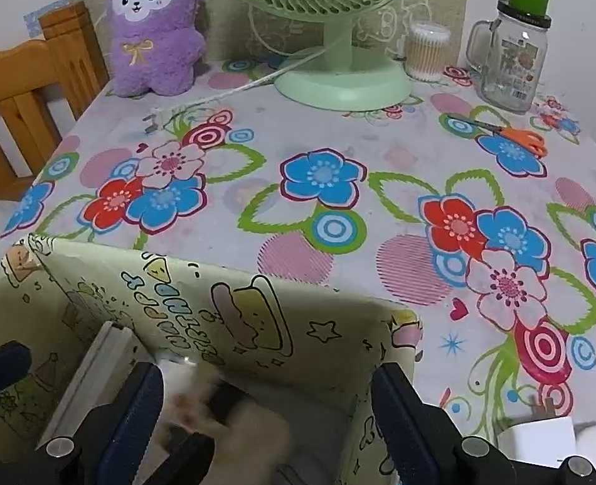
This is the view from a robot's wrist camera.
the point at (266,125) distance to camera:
16 inches
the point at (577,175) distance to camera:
14 inches
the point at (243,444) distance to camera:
7 inches
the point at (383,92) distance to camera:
17 inches
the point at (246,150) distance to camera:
15 inches
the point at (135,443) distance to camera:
3 inches
